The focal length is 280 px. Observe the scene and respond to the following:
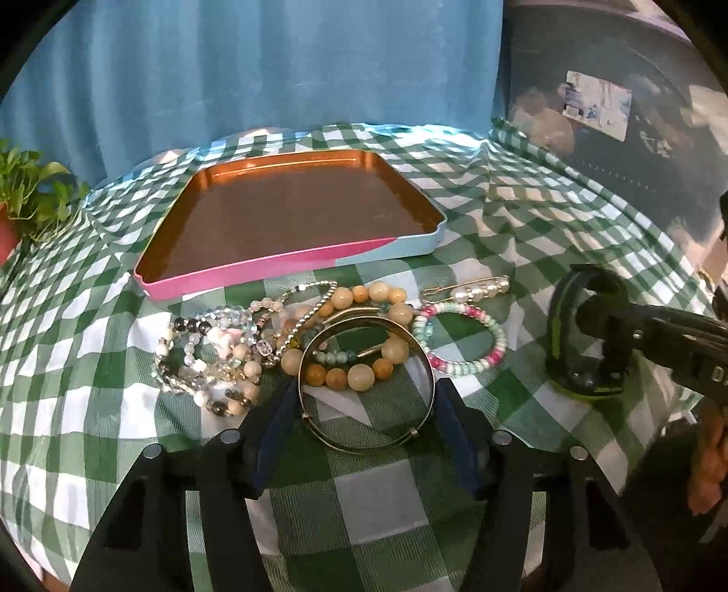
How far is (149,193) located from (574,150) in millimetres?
777

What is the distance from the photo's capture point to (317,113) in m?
0.427

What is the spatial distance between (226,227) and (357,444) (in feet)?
0.723

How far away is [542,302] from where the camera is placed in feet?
0.568

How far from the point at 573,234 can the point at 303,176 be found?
1.106 ft

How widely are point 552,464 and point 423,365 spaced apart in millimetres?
81

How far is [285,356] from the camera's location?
0.419 ft

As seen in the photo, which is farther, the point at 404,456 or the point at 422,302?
the point at 422,302

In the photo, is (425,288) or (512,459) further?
(425,288)

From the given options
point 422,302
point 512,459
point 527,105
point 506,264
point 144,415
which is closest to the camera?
point 512,459

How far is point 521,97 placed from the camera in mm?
448

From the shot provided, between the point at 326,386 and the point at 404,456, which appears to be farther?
the point at 326,386

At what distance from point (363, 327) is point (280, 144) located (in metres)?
0.453

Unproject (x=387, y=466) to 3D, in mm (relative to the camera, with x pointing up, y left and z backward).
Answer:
(-66, -10, -103)

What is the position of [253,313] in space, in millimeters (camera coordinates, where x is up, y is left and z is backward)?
(-4, 66, -157)

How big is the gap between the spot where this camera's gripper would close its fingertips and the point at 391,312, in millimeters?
42

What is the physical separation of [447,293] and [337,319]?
73mm

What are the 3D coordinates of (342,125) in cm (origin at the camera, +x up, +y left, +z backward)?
(34.8, 4.3, -45.2)

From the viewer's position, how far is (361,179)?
31.6cm

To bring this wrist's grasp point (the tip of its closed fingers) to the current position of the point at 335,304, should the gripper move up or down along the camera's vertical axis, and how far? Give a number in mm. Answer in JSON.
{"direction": "up", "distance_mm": 37}

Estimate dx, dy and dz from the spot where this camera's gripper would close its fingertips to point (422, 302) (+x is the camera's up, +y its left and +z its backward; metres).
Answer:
(0.038, -0.035, -0.038)

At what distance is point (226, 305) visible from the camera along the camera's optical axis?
15.9 centimetres

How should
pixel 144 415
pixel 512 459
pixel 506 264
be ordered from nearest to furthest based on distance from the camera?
pixel 512 459 < pixel 144 415 < pixel 506 264

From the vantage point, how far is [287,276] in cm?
17.7

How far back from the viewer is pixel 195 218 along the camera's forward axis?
0.814 ft

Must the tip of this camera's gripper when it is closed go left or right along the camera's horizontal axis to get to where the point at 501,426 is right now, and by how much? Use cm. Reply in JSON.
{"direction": "right", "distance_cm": 6.6}

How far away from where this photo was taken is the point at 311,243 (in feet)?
0.699
